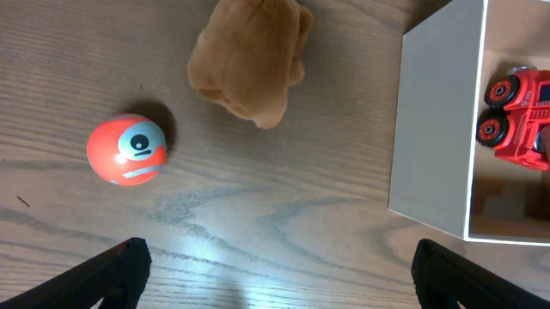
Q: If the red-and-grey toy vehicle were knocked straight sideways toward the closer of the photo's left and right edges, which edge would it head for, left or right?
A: right
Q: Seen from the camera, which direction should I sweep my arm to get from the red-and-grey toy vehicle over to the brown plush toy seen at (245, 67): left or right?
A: left
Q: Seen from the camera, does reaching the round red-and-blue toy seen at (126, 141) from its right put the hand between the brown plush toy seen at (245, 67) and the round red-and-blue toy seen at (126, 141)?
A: yes
